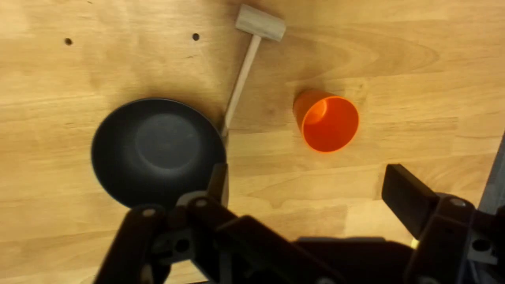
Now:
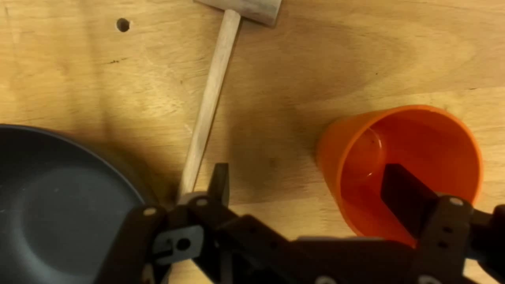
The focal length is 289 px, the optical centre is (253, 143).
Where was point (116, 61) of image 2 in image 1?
[191, 56]
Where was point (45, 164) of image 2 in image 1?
[155, 112]
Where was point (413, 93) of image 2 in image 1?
[346, 77]
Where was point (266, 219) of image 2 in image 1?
[266, 140]
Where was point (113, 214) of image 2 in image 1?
[187, 137]
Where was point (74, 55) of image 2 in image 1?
[168, 52]
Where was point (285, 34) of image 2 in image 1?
[282, 45]
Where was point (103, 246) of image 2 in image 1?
[181, 154]
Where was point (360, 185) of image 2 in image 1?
[315, 124]
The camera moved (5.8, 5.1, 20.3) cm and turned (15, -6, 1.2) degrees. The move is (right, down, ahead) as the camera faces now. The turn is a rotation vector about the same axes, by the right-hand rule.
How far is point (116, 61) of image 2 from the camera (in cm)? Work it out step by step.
Match in image 1: (191, 56)
Lens distortion: small
Corrected for the turn = (191, 56) rotated by (-15, 6, -1.2) degrees = (223, 136)
Disparity in x = 223 - 116 = 107 px
Pixels from centre = 223 - 253 = -30 px
Depth = (focal length * move right - pixels from centre * move ahead) / disparity = (289 * 5.8 - (-30) * 20.3) / 107 = (1676.2 - (-609)) / 107 = 2285.2 / 107 = 21.4 cm
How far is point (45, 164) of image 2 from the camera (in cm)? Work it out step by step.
Match in image 1: (155, 112)
Lens distortion: small
Corrected for the turn = (155, 112) rotated by (-15, 6, -1.2) degrees = (187, 190)
Disparity in x = 187 - 45 = 142 px
Pixels from centre = 187 - 253 = -66 px
Depth = (focal length * move right - pixels from centre * move ahead) / disparity = (289 * 5.8 - (-66) * 20.3) / 142 = (1676.2 - (-1339.8)) / 142 = 3016 / 142 = 21.2 cm
